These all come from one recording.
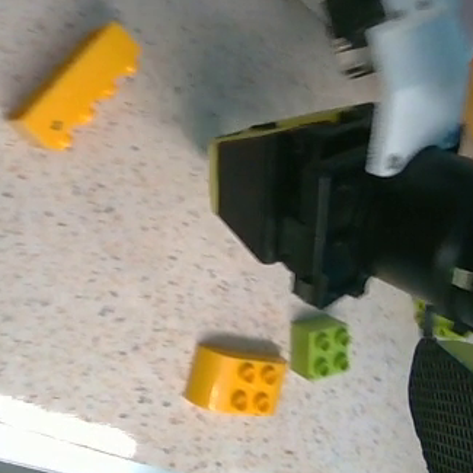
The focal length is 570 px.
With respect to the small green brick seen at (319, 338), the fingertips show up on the left side of the frame.
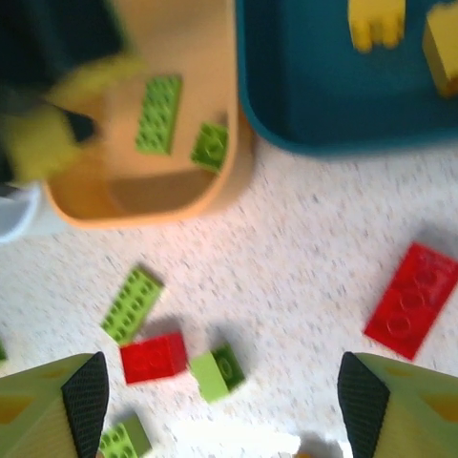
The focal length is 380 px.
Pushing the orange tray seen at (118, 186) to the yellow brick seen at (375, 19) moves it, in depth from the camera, closer
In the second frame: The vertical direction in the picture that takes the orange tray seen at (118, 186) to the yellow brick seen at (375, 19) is up.
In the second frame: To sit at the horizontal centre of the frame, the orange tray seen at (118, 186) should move right.
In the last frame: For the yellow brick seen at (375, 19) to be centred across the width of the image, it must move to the left.
